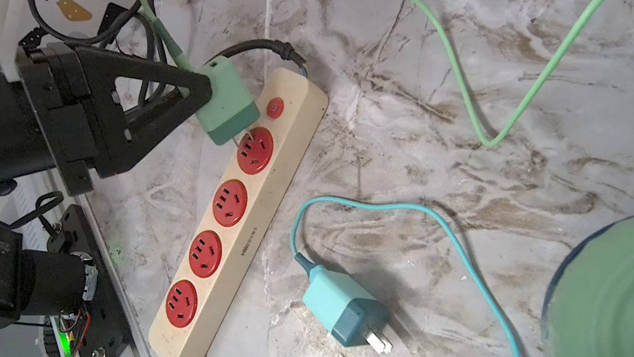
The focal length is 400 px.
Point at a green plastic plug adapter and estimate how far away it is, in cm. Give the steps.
Pixel: (229, 113)
Edges: (196, 115), (245, 85)
Span in the image = √((245 − 196)² + (115 − 85)²) = 57 px
Actual span ≈ 4.0 cm
Distance from the camera = focal length × actual span / span in the image = 400 × 4.0 / 57 = 28.1 cm
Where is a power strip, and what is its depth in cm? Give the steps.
Pixel: (292, 103)
Edges: (210, 209), (263, 235)
Span in the image = √((263 − 210)² + (235 − 209)²) = 59 px
Actual span ≈ 4.8 cm
Distance from the camera = focal length × actual span / span in the image = 400 × 4.8 / 59 = 32.5 cm
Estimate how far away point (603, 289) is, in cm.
12.1
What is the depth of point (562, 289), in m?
0.136
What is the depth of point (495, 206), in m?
0.247
